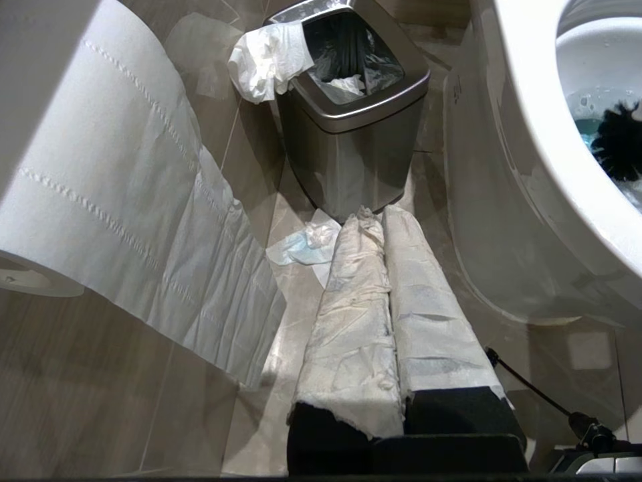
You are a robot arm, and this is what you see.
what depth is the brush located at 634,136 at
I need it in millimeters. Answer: Around 518 millimeters
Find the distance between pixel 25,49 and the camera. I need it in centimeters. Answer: Around 15.0 centimeters
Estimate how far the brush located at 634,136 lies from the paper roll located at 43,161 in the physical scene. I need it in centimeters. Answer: Around 61.1 centimeters
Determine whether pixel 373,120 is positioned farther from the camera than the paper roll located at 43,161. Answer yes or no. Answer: Yes
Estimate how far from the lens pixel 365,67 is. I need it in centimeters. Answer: Around 68.2 centimeters
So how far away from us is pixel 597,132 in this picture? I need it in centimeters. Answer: Around 58.7 centimeters
